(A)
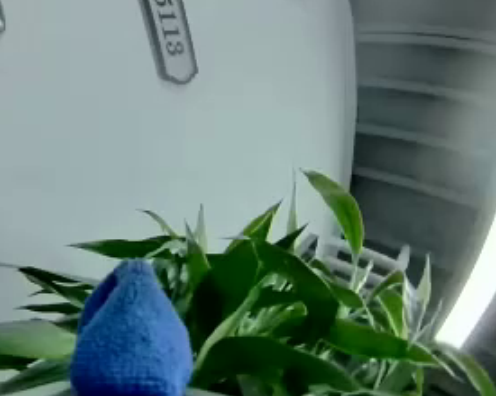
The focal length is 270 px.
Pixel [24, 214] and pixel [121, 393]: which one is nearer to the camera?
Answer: Pixel [121, 393].
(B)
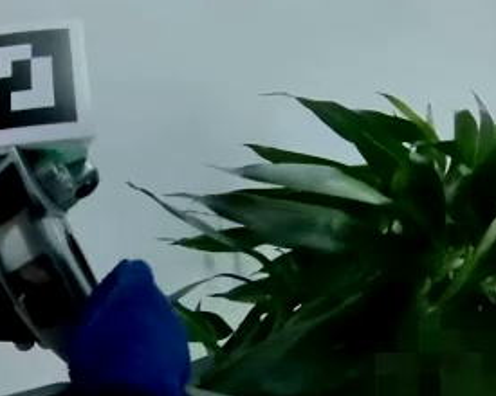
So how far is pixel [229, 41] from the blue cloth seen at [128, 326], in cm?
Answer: 43.0 cm.
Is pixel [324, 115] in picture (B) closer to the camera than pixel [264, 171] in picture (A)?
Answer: Yep.
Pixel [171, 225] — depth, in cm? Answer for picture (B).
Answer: 46.8 cm.
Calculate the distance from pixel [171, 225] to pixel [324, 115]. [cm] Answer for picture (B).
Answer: 31.4 cm.
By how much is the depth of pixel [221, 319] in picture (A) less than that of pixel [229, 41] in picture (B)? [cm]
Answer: 13.5 cm.
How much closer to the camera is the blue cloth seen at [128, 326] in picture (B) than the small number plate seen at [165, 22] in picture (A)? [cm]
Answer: 47.4 cm.
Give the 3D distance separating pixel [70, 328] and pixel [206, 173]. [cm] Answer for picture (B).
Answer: 38.8 cm.
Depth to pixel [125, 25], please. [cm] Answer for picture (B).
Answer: 32.2 cm.
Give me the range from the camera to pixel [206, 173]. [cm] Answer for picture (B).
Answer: 46.4 cm.
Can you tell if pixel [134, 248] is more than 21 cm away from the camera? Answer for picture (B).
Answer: Yep.
